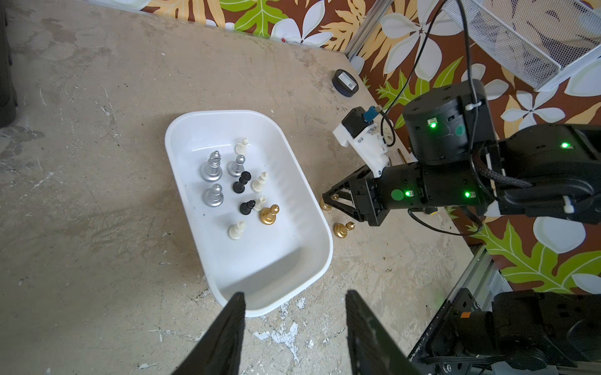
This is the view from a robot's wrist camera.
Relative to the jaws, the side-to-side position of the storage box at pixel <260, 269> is 2 in left.
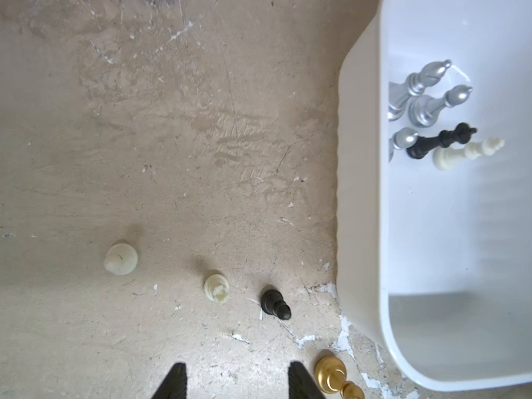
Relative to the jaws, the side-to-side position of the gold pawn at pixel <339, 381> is 3 in right.
